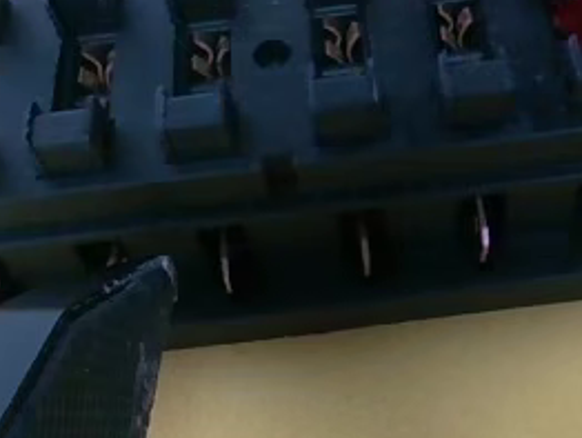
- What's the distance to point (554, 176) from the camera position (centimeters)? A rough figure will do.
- 10 cm
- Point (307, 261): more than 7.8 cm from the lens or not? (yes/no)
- yes
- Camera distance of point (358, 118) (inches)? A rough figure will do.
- 4 in
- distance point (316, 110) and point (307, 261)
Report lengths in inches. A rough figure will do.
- 1 in
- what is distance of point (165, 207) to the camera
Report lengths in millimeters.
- 103 mm
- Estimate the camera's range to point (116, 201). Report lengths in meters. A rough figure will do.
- 0.10 m
